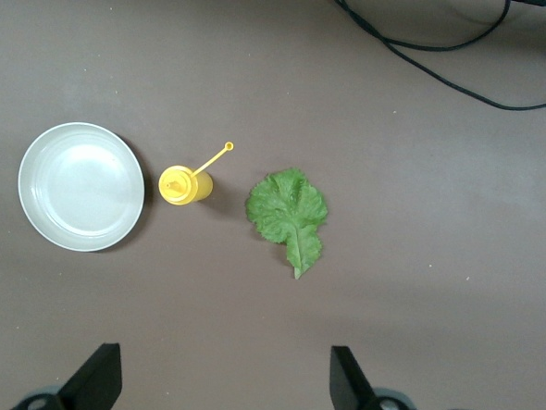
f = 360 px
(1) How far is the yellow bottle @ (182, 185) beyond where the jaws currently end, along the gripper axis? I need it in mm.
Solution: Approximately 266 millimeters
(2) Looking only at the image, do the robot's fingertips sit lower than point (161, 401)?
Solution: No
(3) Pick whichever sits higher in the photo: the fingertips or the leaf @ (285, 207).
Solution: The leaf @ (285, 207)
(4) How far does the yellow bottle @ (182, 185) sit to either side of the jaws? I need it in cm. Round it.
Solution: 7 centimeters to the left
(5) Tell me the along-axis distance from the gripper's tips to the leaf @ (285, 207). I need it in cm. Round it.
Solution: Approximately 39 centimeters
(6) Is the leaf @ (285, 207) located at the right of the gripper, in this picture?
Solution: Yes
